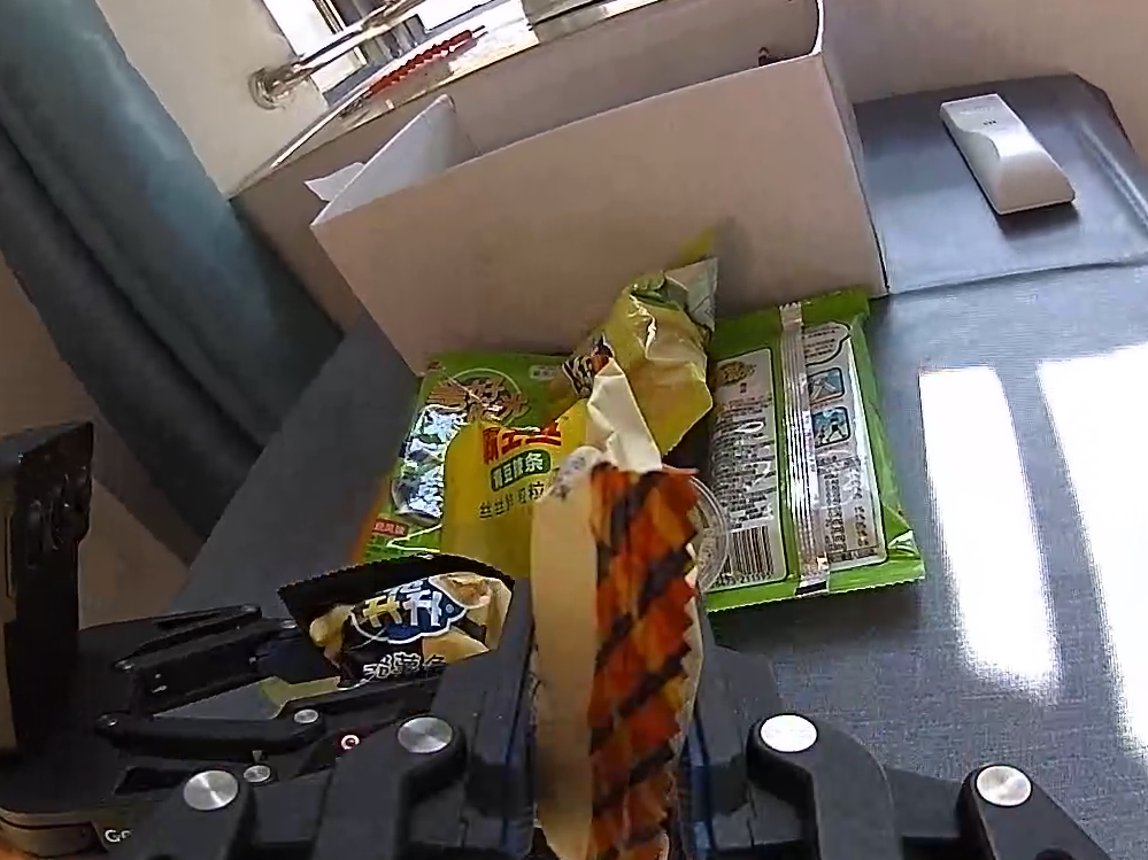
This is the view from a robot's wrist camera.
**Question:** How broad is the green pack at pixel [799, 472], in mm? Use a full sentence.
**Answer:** To grasp the green pack at pixel [799, 472], the gripper must open about 64 mm.

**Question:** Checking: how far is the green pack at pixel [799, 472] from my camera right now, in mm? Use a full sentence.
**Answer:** The green pack at pixel [799, 472] lies at roughly 235 mm from the camera.

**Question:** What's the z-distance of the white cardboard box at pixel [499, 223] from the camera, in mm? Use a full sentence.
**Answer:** The white cardboard box at pixel [499, 223] lies at roughly 330 mm from the camera.

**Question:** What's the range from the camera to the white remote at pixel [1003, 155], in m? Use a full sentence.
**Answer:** The white remote at pixel [1003, 155] is at a depth of 0.301 m.

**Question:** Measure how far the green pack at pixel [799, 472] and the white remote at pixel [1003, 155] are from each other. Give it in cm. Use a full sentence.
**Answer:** In the real scene, the green pack at pixel [799, 472] and the white remote at pixel [1003, 155] are separated by 21.7 cm, point to point.

